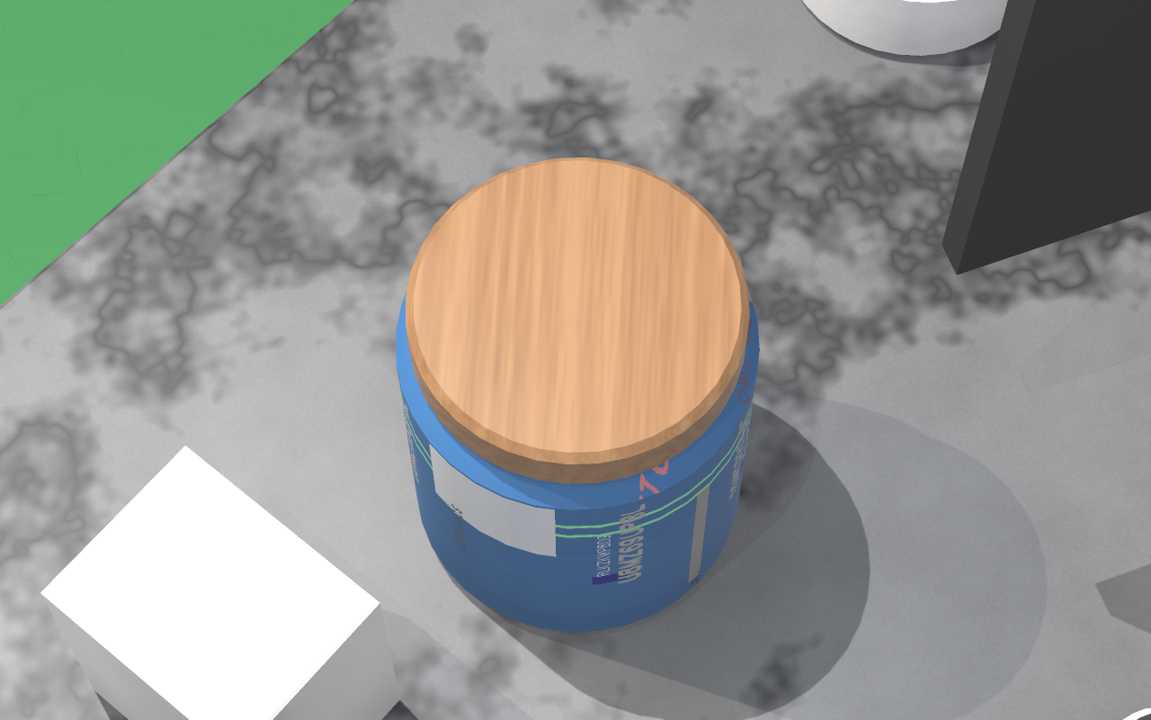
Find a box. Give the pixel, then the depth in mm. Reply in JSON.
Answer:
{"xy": [218, 612], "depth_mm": 573}

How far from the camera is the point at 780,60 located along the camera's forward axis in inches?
28.46

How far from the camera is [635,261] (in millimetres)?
572

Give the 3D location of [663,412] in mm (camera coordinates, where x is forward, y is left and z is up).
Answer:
(555, -20, -12)

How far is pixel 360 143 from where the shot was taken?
0.711m

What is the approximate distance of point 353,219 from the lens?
2.298 ft

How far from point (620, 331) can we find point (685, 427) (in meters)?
0.027

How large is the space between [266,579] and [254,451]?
0.098 m

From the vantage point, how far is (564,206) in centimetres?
57.8

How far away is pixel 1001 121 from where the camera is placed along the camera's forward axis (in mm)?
483

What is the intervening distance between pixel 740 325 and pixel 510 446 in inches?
2.35

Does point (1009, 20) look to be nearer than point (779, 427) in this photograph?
Yes

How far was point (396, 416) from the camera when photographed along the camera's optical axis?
674mm

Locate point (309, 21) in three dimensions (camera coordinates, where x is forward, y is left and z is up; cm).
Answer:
(149.0, 15.9, 20.2)

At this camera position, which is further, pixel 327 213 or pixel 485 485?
pixel 327 213

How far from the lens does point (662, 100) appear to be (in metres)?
0.717

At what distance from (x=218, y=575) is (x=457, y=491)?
5.9 centimetres

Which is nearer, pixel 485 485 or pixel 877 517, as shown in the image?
pixel 485 485
